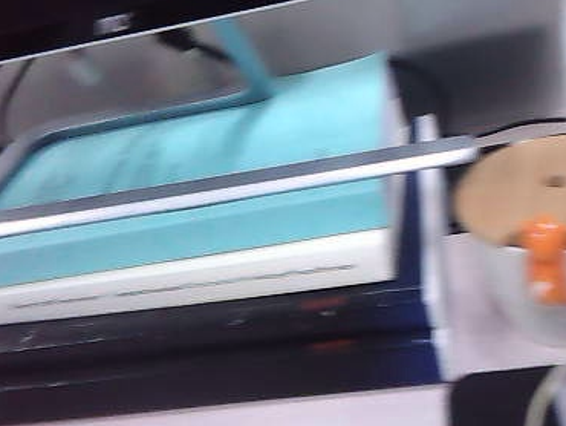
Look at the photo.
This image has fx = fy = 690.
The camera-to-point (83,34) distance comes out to 40.0 centimeters.
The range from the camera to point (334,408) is 36.6 centimeters.
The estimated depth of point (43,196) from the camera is 44.6 centimeters.
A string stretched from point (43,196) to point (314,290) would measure 18.2 centimeters.
